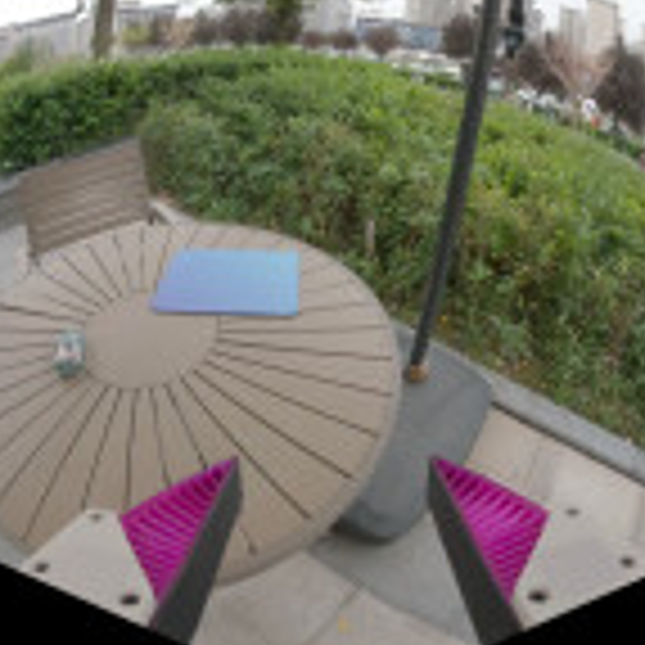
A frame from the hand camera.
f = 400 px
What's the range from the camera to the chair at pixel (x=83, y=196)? The camera is 112.3 cm from the chair at pixel (x=83, y=196).
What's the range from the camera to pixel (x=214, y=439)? The camera is 46.4 cm from pixel (x=214, y=439).
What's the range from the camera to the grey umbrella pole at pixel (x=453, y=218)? The camera is 98.8 cm from the grey umbrella pole at pixel (x=453, y=218).
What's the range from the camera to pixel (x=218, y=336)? The camera is 61.0 cm from pixel (x=218, y=336).
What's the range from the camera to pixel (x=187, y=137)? The camera is 244.2 cm from pixel (x=187, y=137).
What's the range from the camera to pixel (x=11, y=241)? The camera is 226.2 cm from pixel (x=11, y=241).
